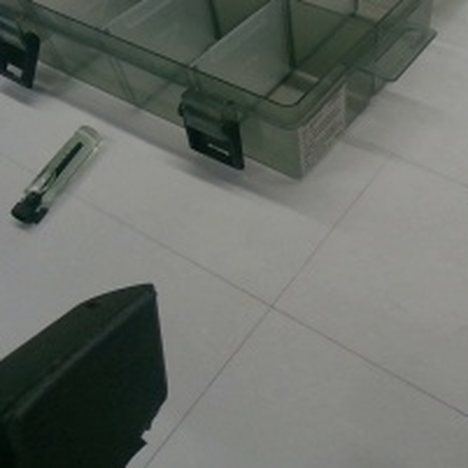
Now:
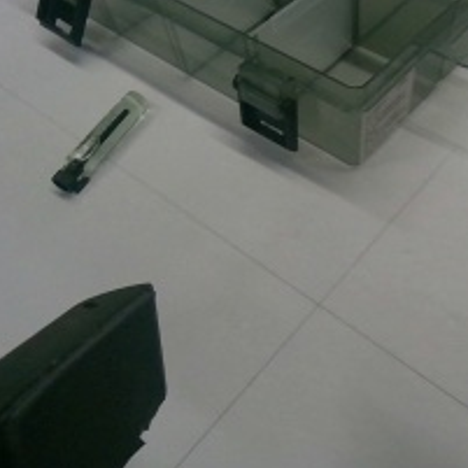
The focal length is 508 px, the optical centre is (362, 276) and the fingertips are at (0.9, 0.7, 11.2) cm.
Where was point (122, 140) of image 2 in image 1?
[78, 172]
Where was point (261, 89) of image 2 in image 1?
[204, 114]
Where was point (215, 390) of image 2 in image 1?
[178, 393]
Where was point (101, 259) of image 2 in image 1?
[62, 282]
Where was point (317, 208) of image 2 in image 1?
[266, 219]
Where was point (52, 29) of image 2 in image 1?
[3, 73]
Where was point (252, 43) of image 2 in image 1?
[193, 73]
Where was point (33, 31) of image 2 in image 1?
out of view
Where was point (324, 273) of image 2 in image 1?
[275, 277]
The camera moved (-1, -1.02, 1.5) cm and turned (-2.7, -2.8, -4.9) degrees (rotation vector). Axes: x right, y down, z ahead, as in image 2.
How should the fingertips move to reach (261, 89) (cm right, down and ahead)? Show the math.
Same point in image 1: (204, 114)
Lens distortion: small, but there's too little parallax to triangulate reliably
Depth by eye ≈ 18.5 cm
Right of the camera = (x - centre x) × depth / focal length = (261 - 362) × 18.5 / 508 = -3.7 cm
Down from the camera = (y - centre y) × depth / focal length = (89 - 276) × 18.5 / 508 = -6.8 cm
Offset = (right, down, depth) - fingertips = (-3.7, -6.8, 18.5) - (0.9, 0.7, 11.2) = (-4.6, -7.5, 7.3) cm
Between the fingers? no
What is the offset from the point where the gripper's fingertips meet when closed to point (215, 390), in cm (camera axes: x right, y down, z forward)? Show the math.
Same point in image 1: (178, 393)
Lens distortion: small
Corrected for the turn = (178, 393) rotated by (2.7, 2.8, 4.9) degrees = (199, 352)
Parallax in y = 352 - 390 = -38 px
Pixels from centre = 352 - 276 = 76 px
Depth = (focal length × move down - pixels from centre × move ahead) / parallax = (508 × (-1.02) - 76 × 1.5) / (-38) = (-518.16 - 114) / (-38) = -632.16 / (-38) = 16.6 cm
Right of the camera = (x - centre x) × depth / focal length = (215 - 362) × 16.6 / 508 = -4.8 cm
Down from the camera = (y - centre y) × depth / focal length = (390 - 276) × 16.6 / 508 = 3.7 cm
Offset = (right, down, depth) - fingertips = (-4.8, 3.7, 16.6) - (0.9, 0.7, 11.2) = (-5.7, 3.0, 5.4) cm
Between the fingers? no
